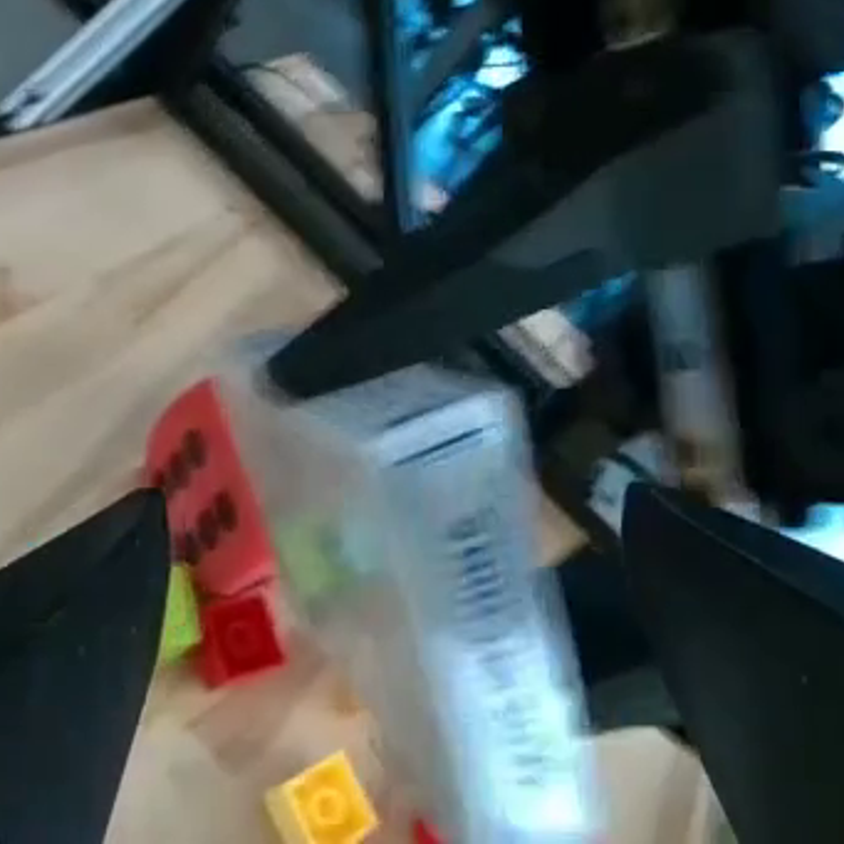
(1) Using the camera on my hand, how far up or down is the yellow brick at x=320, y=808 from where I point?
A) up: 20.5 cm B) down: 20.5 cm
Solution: B)
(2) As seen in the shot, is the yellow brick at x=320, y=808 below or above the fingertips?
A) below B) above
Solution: A)
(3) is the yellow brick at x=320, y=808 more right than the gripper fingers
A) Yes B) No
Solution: B)
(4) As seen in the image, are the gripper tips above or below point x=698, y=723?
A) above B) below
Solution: A)
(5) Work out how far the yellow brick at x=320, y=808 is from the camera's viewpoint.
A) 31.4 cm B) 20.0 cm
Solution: A)
